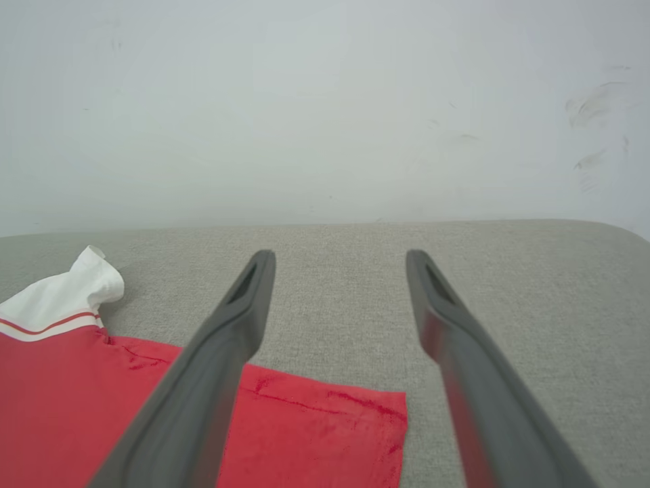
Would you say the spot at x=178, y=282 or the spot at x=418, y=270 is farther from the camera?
spot at x=178, y=282
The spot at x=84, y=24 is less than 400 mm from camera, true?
No.
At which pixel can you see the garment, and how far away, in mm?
x=41, y=400, 270 mm
